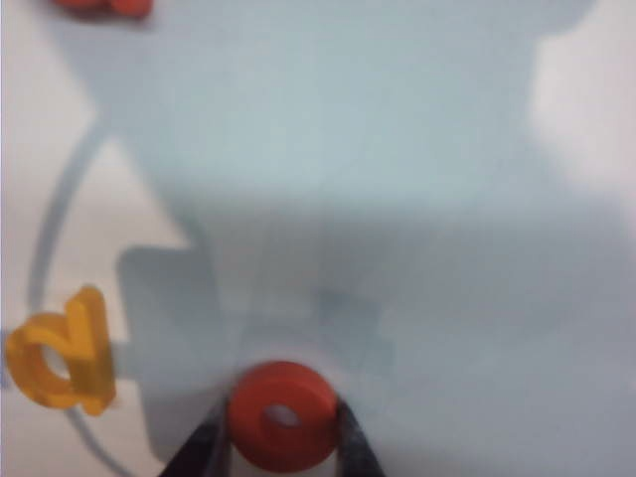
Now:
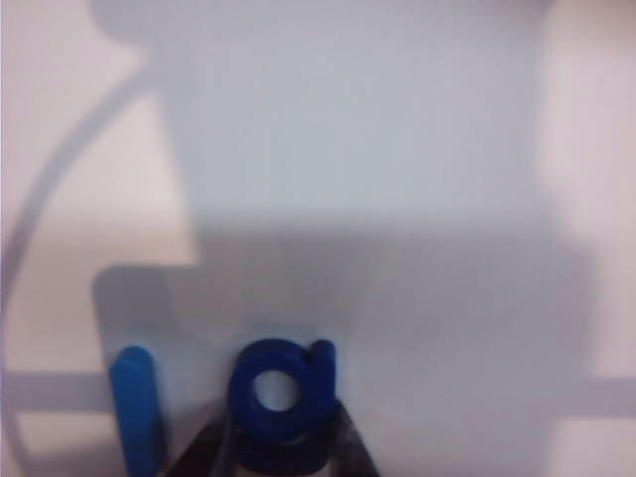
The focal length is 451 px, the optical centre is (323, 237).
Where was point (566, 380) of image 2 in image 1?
out of view
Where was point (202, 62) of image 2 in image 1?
out of view
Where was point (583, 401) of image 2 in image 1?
out of view
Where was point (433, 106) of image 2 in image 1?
out of view
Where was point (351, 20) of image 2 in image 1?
out of view
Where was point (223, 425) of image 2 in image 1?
on the gripper
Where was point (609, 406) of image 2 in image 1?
out of view
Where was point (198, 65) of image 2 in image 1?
out of view
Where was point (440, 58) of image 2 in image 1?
out of view
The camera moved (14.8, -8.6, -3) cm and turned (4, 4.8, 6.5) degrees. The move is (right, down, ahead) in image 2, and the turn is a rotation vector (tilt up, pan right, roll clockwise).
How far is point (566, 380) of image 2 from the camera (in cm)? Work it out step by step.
In image 1: out of view, so can't triangulate
Depth by eye ≈ 9.8 cm
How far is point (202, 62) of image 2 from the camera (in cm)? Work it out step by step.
In image 1: out of view, so can't triangulate
Depth by eye ≈ 7.6 cm
